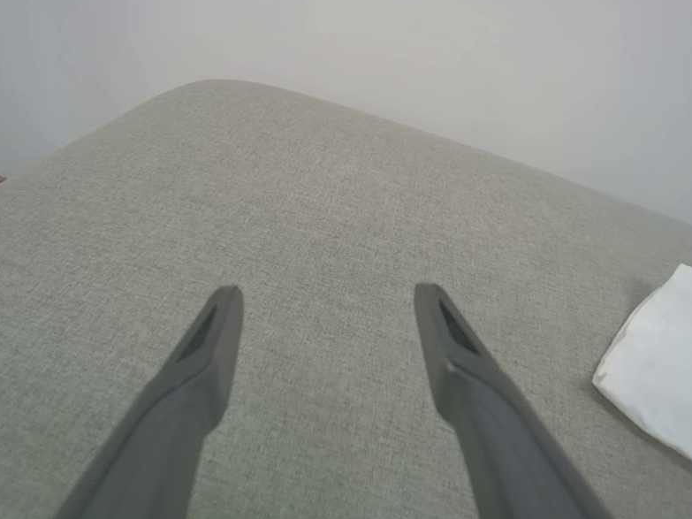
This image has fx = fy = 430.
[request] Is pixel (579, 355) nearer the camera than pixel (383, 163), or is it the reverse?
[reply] Pixel (579, 355).
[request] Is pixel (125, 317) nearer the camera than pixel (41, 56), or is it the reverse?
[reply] Pixel (125, 317).
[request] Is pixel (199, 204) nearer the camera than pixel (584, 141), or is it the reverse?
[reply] Pixel (199, 204).
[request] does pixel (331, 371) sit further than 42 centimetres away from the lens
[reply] No.
